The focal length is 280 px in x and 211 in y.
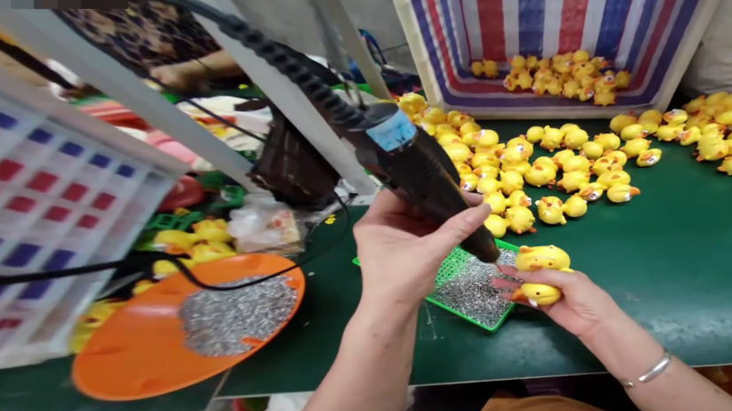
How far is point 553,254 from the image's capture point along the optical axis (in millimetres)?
246

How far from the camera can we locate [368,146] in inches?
6.48

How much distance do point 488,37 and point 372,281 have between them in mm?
1139

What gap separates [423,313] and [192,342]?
302mm

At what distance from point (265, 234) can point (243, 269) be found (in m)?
0.08

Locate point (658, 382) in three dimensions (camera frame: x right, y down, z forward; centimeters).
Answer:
(21.9, 19.7, 13.6)

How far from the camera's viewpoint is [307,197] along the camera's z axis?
58.8cm

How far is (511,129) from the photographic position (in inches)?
29.28

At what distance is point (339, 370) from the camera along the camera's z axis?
234 mm

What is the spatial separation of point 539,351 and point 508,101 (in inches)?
33.24

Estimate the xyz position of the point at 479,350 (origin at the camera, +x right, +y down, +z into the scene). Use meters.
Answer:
(0.118, 0.234, 0.309)

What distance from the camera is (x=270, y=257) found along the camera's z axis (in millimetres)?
564

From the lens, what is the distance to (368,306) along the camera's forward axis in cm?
21.2

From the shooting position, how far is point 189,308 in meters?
0.56

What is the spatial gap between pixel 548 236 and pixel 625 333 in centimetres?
25.4

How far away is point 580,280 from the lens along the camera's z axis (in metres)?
0.21

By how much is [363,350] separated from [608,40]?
1.22 meters

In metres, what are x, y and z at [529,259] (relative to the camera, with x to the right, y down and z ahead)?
(0.151, 0.072, 0.254)
